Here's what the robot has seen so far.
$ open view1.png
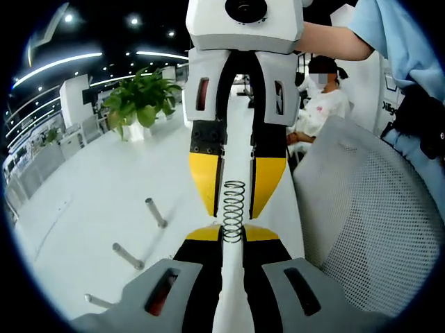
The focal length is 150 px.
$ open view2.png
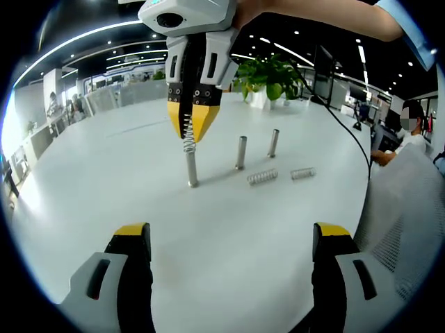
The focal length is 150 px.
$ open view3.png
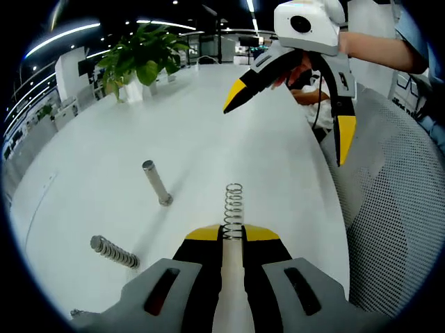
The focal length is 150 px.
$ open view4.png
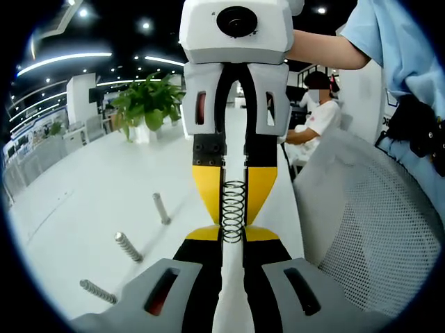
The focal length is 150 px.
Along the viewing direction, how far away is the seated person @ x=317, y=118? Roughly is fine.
81 centimetres

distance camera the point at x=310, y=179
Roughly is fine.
26 centimetres

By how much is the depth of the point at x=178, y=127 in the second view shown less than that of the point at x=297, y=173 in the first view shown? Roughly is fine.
13 centimetres

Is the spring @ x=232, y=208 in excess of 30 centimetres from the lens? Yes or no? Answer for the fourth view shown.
no

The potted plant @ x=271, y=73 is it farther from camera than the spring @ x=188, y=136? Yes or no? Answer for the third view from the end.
yes

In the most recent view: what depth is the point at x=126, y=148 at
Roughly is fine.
54 centimetres

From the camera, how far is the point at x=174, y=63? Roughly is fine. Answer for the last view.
433 centimetres

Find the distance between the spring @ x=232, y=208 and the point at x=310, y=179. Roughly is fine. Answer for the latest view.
22 centimetres

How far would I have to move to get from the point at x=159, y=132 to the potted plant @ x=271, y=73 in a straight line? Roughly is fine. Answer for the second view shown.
52 centimetres

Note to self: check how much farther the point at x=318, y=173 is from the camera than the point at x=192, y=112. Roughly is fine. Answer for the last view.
14 centimetres

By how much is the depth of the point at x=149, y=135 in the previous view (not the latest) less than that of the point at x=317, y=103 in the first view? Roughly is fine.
48 centimetres

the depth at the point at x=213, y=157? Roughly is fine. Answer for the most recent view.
10 centimetres

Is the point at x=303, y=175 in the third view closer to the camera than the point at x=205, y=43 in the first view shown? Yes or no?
no

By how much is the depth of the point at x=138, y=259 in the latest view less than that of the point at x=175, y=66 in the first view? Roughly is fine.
451 centimetres

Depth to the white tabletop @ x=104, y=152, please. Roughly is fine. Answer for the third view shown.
23 centimetres

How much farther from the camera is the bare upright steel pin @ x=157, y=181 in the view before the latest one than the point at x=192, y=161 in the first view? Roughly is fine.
3 centimetres

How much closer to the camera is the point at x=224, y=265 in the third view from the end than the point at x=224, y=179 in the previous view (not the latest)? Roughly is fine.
7 centimetres

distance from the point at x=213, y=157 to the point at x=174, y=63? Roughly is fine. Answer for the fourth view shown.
596 centimetres

